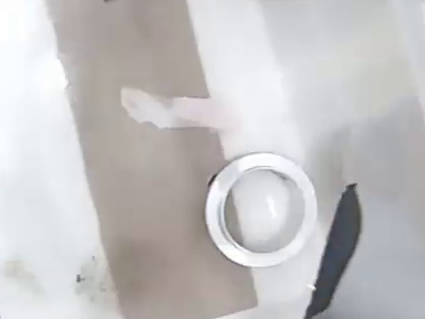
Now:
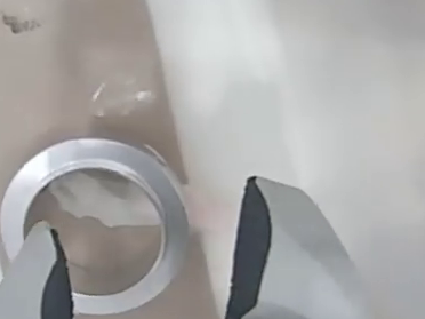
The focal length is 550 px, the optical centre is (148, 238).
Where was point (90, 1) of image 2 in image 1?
out of view
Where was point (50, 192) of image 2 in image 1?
[122, 106]
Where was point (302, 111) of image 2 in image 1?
[278, 52]
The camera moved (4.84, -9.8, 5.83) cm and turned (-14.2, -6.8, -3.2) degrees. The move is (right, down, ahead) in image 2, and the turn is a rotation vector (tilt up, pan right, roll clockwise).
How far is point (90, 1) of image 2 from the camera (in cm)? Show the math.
In image 1: out of view, so can't triangulate
Depth ≈ 13.5 cm
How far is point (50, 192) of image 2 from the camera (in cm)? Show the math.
In image 1: (122, 106)
Lens distortion: small
Corrected for the turn = (122, 106) rotated by (14.2, 6.8, 3.2) degrees = (201, -51)
Parallax in y = -51 - 192 = -243 px
Pixels from centre = -51 - 238 = -289 px
Depth = (focal length · move down - pixels from centre · move ahead) / parallax = (550 · (-9.8) - (-289) · 5.83) / (-243) = (-5390 - (-1684.87)) / (-243) = -3705.13 / (-243) = 15.2 cm
